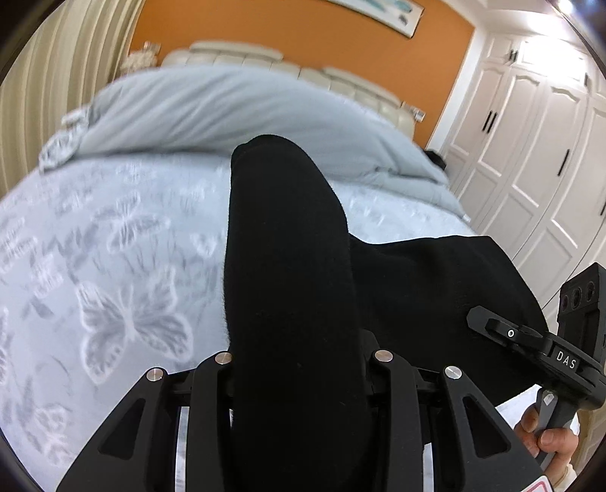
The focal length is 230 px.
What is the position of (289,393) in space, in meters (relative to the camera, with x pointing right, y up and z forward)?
(-0.005, -0.042, 0.062)

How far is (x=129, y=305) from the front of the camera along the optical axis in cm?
17.6

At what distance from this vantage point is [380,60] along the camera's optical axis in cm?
125.7

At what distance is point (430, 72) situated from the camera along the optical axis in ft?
4.36

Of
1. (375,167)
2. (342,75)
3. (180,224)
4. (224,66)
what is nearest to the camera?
(180,224)

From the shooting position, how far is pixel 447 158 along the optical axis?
176.0 centimetres

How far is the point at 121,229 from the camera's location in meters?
0.24

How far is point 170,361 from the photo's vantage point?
0.16 metres

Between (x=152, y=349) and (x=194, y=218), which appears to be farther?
(x=194, y=218)

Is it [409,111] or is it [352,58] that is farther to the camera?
[409,111]

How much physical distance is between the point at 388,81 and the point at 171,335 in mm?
2021

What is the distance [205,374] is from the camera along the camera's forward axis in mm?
69

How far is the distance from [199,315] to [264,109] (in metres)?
0.49

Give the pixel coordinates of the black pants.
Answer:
[288, 265]

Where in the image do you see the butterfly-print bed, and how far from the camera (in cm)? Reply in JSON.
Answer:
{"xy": [114, 265], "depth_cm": 19.8}

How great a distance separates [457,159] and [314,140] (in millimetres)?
1806

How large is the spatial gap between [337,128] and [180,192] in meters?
0.43

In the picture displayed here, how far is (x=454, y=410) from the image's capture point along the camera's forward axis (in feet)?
0.16

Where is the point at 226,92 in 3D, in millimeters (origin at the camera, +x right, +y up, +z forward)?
(-182, 378, 430)
